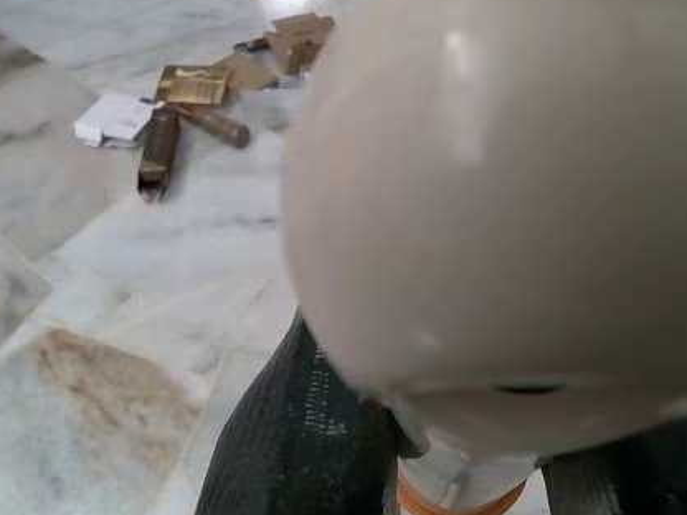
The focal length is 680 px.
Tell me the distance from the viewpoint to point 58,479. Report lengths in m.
The camera is 0.847 meters from point 58,479.

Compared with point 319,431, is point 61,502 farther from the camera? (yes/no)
yes

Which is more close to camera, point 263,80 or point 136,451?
Point 136,451, by the look of it.

